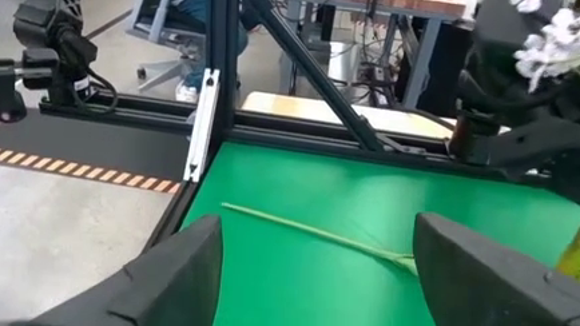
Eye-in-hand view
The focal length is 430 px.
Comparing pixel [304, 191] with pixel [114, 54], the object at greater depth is pixel [114, 54].
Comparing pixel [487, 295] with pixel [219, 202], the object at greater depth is pixel [219, 202].
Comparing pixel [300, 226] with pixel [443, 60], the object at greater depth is pixel [443, 60].
